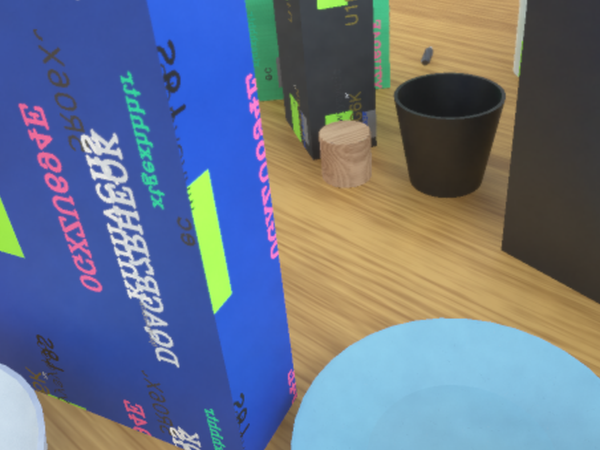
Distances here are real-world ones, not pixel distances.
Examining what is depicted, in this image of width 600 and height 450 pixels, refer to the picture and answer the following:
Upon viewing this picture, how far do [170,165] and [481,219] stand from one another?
0.336 metres

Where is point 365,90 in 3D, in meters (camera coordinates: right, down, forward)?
(0.060, -0.121, 0.600)

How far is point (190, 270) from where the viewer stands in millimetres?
281

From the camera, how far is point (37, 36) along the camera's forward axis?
0.245 meters

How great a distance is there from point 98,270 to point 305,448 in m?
0.138

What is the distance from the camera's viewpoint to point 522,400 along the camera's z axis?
1.224 ft

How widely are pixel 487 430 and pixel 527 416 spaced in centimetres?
2.5

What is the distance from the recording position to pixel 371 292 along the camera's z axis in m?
0.467

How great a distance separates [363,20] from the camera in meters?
0.563

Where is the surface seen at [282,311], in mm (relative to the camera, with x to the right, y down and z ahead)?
(-9, 45, 353)

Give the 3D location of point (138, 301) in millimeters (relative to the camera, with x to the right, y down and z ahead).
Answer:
(-74, 35, 312)

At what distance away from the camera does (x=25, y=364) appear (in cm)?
40.6

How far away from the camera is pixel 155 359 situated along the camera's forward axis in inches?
13.15

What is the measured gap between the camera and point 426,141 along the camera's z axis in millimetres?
520

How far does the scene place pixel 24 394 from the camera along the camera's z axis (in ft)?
1.142
